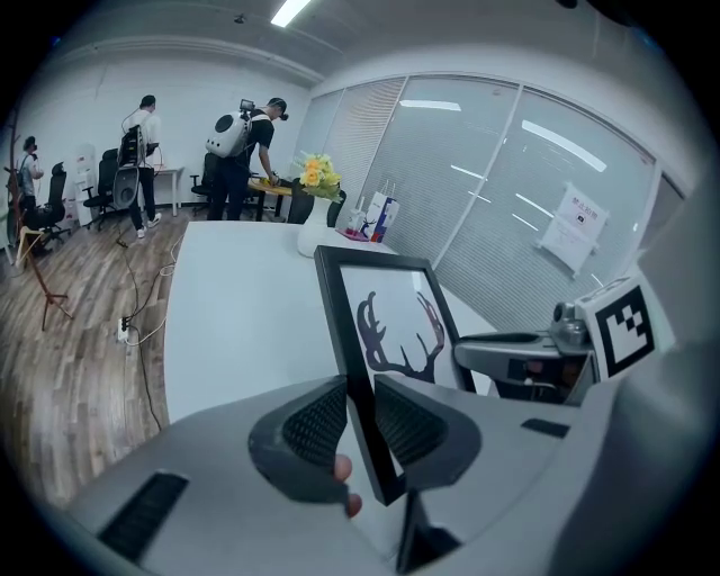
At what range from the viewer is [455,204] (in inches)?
42.85

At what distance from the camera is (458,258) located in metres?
1.15

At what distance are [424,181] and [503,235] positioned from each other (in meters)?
0.75

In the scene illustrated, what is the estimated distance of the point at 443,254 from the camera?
122.1 cm

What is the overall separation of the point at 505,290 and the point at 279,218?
9.277 feet

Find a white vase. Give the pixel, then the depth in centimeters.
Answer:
[311,225], 52.3 centimeters

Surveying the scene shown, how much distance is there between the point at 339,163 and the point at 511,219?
2.04 meters

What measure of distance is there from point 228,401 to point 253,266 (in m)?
0.35

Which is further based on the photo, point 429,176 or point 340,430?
point 429,176

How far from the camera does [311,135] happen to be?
2.29 meters

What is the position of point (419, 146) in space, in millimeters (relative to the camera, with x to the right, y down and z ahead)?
(520, -1243, 1173)

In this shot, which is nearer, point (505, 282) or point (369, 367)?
point (369, 367)

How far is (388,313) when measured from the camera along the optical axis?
5.69 inches

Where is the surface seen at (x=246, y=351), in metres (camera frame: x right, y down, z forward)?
(-0.185, 0.103, 0.240)

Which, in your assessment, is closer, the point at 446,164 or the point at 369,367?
the point at 369,367

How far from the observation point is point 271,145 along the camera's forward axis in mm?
2459

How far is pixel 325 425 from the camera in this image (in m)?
0.08

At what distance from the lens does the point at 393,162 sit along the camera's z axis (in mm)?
1382
